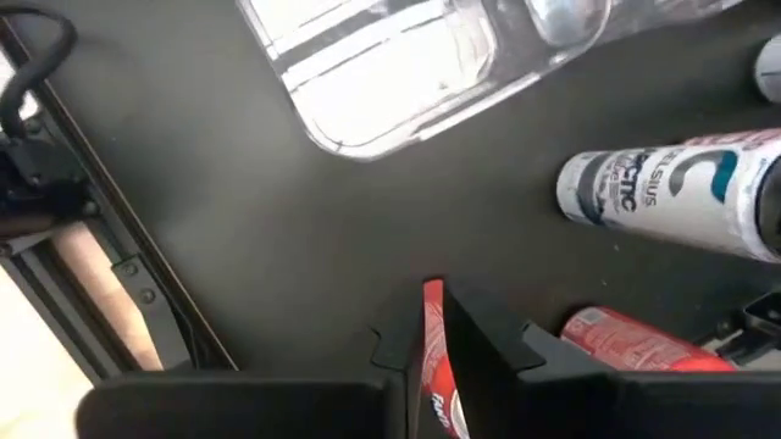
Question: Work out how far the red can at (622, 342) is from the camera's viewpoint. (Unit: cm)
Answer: about 27.5cm

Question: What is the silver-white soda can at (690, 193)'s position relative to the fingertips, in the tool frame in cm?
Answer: 14.2cm to the right / 0.1cm up / 9.9cm forward

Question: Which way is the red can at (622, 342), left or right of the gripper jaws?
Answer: right

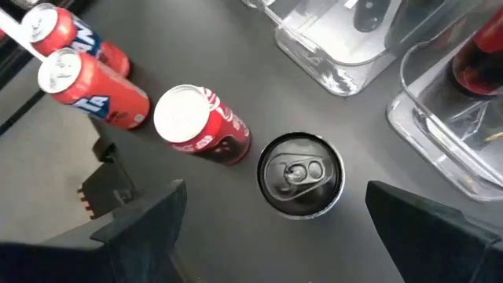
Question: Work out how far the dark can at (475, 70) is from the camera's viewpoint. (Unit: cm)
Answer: about 24.6cm

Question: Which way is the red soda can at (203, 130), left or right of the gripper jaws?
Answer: left

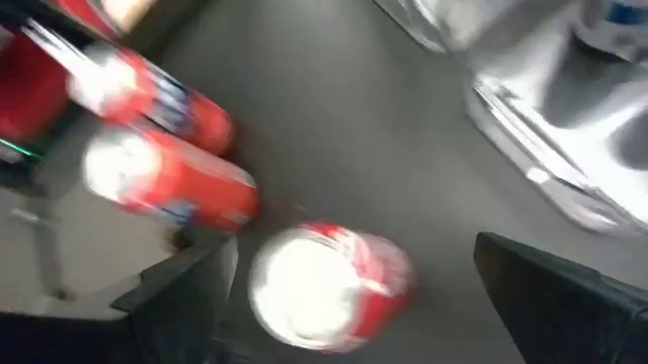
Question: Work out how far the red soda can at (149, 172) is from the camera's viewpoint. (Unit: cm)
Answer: about 22.0cm

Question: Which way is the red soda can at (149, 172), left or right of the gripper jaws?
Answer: left

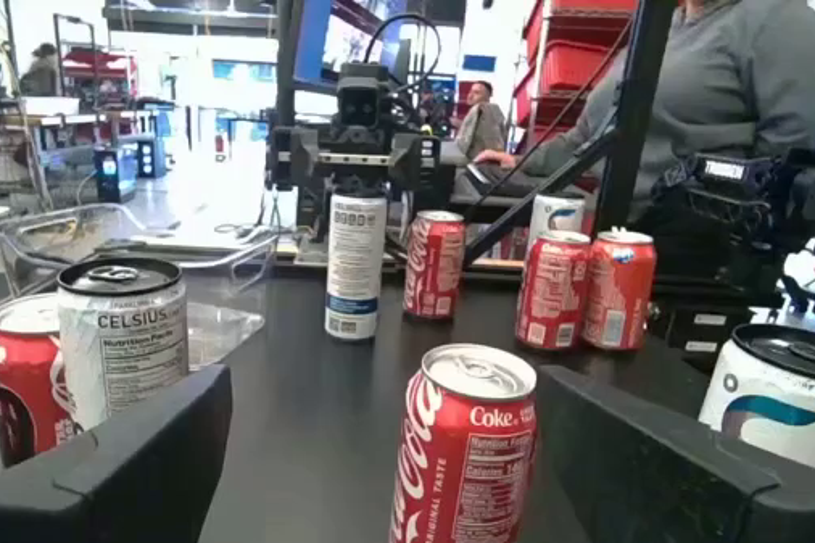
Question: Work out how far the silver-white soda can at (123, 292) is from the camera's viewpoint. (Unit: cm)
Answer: about 22.5cm

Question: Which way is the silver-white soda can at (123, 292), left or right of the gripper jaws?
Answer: left

